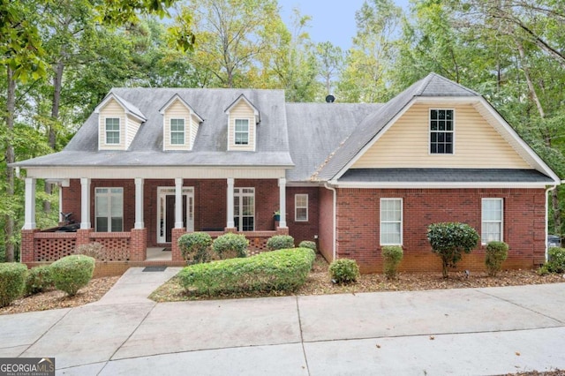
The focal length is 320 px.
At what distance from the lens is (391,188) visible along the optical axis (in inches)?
397

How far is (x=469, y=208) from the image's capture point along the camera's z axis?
1024 centimetres

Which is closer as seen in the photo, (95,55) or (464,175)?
(464,175)

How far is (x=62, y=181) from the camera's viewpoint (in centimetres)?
1404

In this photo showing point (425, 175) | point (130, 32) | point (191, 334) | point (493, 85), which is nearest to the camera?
point (191, 334)

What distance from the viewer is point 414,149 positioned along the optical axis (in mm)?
10484

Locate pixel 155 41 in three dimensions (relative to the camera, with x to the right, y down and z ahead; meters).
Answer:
(-10.52, -12.13, 26.45)

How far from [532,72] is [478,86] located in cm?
410

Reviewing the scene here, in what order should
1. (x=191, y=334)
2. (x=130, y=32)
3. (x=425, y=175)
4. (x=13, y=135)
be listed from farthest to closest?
(x=130, y=32)
(x=13, y=135)
(x=425, y=175)
(x=191, y=334)

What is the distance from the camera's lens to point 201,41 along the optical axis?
2331cm

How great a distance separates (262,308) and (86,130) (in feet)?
41.2

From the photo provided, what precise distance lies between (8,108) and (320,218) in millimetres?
15807

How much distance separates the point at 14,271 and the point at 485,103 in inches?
548

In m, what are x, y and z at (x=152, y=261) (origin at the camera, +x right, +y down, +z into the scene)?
(-4.69, 2.66, 11.48)

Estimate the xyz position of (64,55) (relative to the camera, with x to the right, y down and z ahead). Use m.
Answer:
(-12.62, -7.71, 18.48)

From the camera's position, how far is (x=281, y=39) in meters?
25.5

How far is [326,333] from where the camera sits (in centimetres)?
584

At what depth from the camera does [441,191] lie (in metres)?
10.2

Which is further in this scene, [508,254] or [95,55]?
[95,55]

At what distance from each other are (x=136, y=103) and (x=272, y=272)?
1247 cm

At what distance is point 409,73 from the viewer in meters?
18.8

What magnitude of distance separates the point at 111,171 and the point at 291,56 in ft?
65.4
